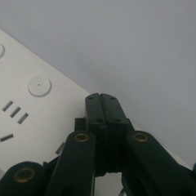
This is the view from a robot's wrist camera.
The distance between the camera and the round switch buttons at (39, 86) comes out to 4.4 in.
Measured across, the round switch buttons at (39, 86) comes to 0.6 in.
